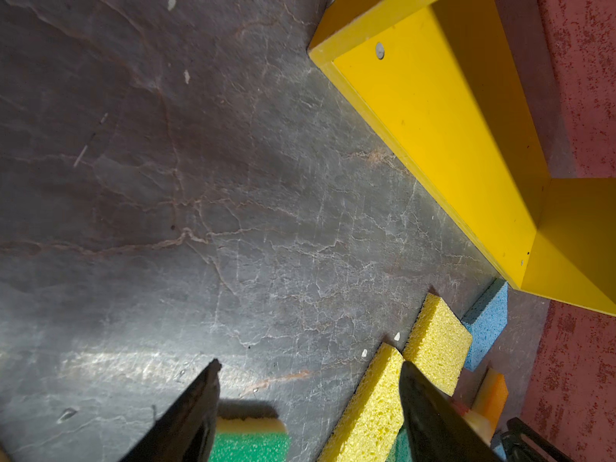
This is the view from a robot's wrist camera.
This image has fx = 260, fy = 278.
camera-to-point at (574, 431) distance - 22.6 inches
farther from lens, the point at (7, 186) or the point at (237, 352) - the point at (237, 352)
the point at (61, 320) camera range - 4.4 inches
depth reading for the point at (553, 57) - 16.9 inches
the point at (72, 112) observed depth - 4.2 inches
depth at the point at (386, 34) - 7.2 inches
